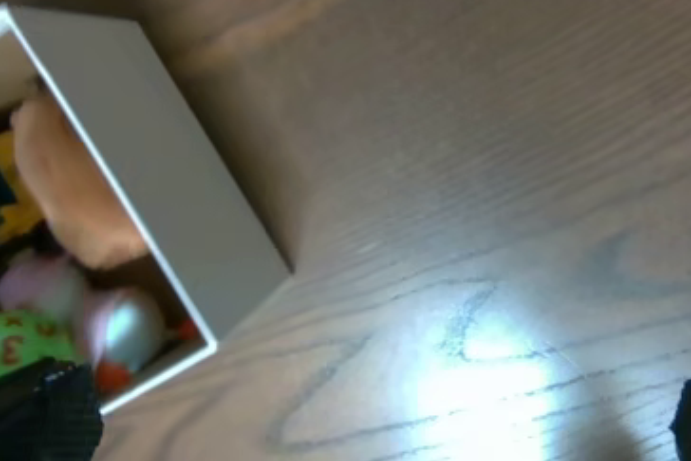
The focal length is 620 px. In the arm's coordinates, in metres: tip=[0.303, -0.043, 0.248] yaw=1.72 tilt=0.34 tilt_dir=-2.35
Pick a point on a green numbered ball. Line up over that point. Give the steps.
Green numbered ball: at (4, 340)
Spot straight below the gripper: (480, 181)
Error right in the picture ≈ -0.253 m
Error up in the picture ≈ -0.087 m
Picture right, in the arm's axes = (cos(yaw), sin(yaw)) = (cos(1.72), sin(1.72)) = (-0.149, 0.989)
Picture up, in the arm's axes = (-sin(yaw), cos(yaw)) = (-0.989, -0.149)
Move = error right × picture right + error up × picture up = -0.253 × (-0.149, 0.989) + (-0.087) × (-0.989, -0.149) = (0.124, -0.237) m
Goal = tip + move = (0.303, -0.043) + (0.124, -0.237) = (0.427, -0.280) m
Length of the move = √(0.124² + (-0.237)²) = 0.267 m
Already lined up (within 0.02 m)? 0.267 ≥ 0.02, so no
